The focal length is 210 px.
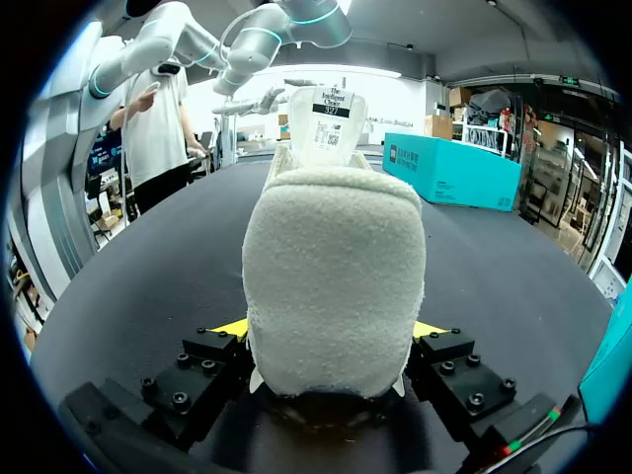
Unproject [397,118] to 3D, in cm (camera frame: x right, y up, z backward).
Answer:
(144.1, 264.8, -368.2)

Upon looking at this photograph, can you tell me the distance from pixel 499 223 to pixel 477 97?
356.6 cm

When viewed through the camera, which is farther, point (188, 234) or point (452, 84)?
point (452, 84)

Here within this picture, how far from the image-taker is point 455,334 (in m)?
0.071

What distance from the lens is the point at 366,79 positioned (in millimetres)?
3501

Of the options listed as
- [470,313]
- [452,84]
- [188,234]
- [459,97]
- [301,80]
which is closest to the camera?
[470,313]

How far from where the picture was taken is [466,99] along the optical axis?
113.04 inches

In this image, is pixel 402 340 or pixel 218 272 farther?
pixel 218 272

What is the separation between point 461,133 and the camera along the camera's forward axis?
125.94 inches

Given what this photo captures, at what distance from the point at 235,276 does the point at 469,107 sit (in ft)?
13.957

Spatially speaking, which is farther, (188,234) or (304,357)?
(188,234)

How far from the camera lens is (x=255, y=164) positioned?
783 mm

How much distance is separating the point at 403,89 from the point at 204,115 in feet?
13.952

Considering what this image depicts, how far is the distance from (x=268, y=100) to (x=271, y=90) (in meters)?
0.144

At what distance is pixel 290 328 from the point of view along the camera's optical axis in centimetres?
5.8

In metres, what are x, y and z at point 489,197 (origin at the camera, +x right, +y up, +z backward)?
(0.393, 0.112, -0.392)

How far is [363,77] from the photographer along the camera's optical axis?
348.0cm

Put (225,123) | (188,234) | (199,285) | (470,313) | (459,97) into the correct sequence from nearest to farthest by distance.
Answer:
(470,313)
(199,285)
(188,234)
(225,123)
(459,97)

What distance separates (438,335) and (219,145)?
7.956 feet

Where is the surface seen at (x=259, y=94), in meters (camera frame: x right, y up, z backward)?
(-0.630, 1.331, -1.425)

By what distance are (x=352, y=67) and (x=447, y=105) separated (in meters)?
2.436

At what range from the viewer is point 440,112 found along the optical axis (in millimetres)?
3715

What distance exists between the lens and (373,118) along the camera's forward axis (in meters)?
3.444
